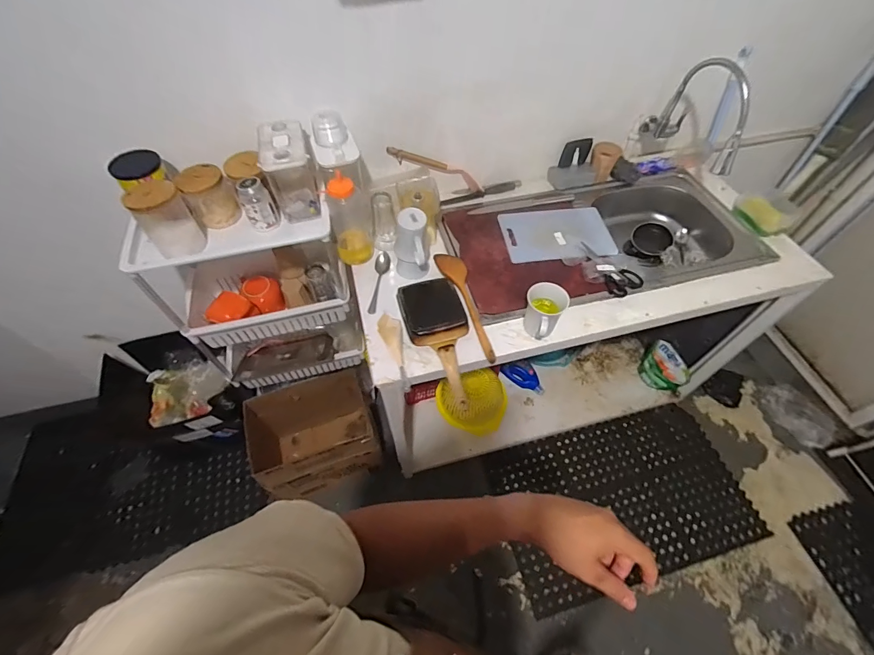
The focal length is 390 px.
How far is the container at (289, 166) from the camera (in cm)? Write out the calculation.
Endpoints: (273, 122), (303, 221)
Real size: about 25.2 cm
Size in the image = sqrt((303 - 273)^2 + (221 - 122)^2) = 103 px
Distance = focal length * real size / size in the image = 390 * 25.2 / 103 = 95.4 cm
